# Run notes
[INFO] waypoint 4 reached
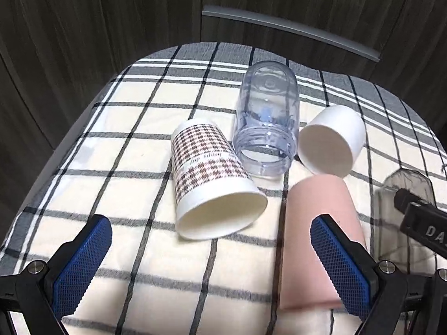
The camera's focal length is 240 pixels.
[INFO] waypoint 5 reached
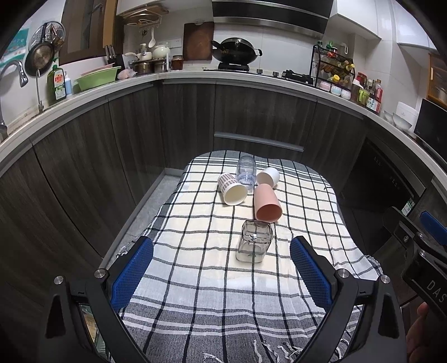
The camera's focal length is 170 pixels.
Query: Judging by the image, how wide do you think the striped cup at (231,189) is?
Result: 7cm
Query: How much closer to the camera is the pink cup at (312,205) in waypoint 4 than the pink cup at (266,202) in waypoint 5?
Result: 26cm
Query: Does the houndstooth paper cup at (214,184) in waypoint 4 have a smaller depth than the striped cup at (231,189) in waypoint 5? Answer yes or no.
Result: yes
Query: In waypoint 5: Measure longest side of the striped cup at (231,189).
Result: 10cm
